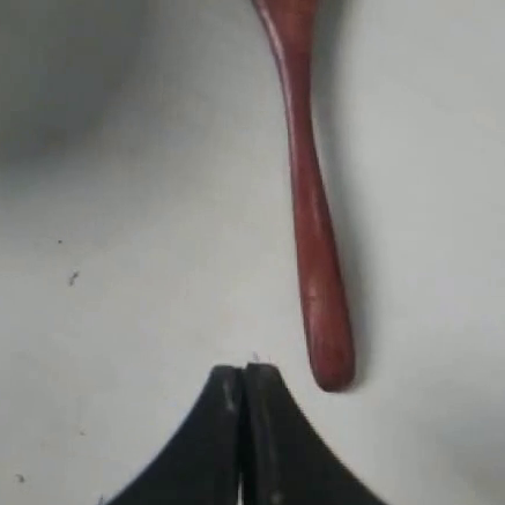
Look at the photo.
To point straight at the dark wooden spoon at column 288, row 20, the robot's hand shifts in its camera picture up.
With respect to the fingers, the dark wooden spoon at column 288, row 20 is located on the right.
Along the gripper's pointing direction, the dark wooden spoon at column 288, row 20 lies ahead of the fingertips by 7 centimetres.
